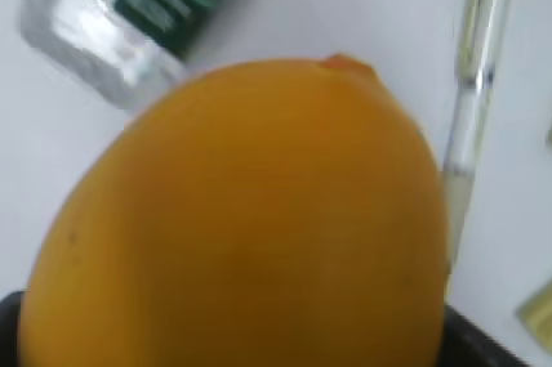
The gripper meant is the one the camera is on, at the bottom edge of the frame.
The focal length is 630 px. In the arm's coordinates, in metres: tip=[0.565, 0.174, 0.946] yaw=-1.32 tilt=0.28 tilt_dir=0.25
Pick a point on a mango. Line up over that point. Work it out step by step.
Mango: pixel (239, 283)
Where the gripper would land: (221, 355)
Gap right in the picture ~ 0.001 m
Gap up in the picture ~ 0.024 m
Picture right, in the arm's axes = (cos(yaw), sin(yaw)) = (cos(-1.32), sin(-1.32)) = (0.248, -0.969)
Picture up, in the arm's axes = (-sin(yaw), cos(yaw)) = (0.969, 0.248)
Move = gap right * picture right + gap up * picture up = 0.001 * (0.248, -0.969) + 0.024 * (0.969, 0.248) = (0.024, 0.005) m
Goal = tip + move = (0.565, 0.174) + (0.024, 0.005) = (0.589, 0.179) m
Distance to move = sqrt(0.024**2 + 0.005**2) = 0.025 m
Lined up before moving (within 0.02 m)? 0.025 >= 0.02, so no
